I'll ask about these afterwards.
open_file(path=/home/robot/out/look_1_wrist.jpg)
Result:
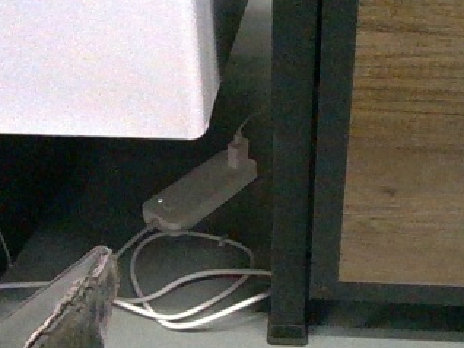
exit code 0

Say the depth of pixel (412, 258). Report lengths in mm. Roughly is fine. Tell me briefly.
Estimated at 605 millimetres.

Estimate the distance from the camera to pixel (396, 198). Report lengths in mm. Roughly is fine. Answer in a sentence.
I'd estimate 560 millimetres.

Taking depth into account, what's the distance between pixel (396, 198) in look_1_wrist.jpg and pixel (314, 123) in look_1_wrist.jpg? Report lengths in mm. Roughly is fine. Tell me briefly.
Around 115 millimetres, point to point.

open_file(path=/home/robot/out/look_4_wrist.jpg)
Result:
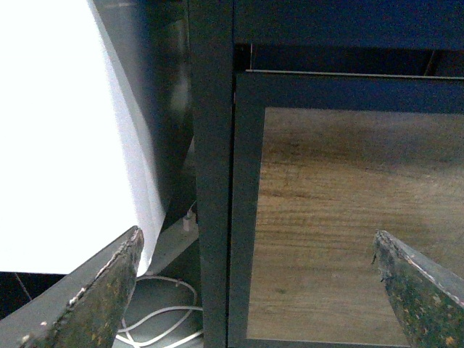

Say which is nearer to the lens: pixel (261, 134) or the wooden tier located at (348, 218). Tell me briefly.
Going with pixel (261, 134).

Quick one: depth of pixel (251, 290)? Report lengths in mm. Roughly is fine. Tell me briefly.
Roughly 393 millimetres from the viewpoint.

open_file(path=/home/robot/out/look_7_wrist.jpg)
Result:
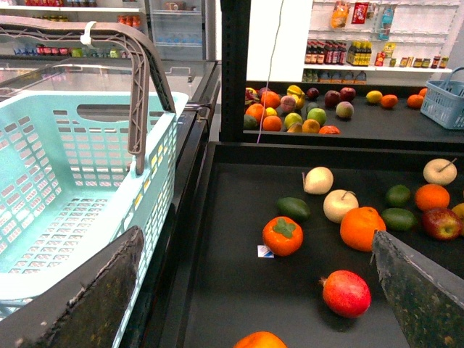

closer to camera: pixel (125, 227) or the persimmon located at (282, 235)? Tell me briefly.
Pixel (125, 227), it seems.

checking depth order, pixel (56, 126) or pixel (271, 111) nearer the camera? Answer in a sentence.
Pixel (56, 126) sits closer.

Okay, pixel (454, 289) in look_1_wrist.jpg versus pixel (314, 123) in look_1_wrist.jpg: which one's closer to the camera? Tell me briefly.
Pixel (314, 123) in look_1_wrist.jpg, by the look of it.

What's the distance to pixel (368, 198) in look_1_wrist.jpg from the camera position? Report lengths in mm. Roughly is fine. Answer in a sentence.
I'd estimate 566 millimetres.

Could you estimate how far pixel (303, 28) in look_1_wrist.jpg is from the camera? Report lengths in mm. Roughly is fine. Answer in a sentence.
Its depth is about 472 millimetres.

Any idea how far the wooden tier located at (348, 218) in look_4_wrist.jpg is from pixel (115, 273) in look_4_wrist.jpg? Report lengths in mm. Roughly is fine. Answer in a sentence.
I get 288 millimetres.

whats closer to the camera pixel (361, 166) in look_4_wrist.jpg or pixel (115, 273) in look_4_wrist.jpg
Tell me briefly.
Going with pixel (115, 273) in look_4_wrist.jpg.

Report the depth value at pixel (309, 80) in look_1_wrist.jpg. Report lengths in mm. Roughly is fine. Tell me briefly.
499 millimetres or so.

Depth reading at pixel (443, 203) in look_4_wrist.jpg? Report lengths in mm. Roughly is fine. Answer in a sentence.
That's 305 millimetres.

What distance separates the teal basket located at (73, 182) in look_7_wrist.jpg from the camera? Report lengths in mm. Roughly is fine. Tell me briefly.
Looks like 538 millimetres.

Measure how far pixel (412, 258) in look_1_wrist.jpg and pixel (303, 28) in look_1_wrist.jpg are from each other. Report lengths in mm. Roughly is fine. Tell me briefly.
Approximately 282 millimetres.

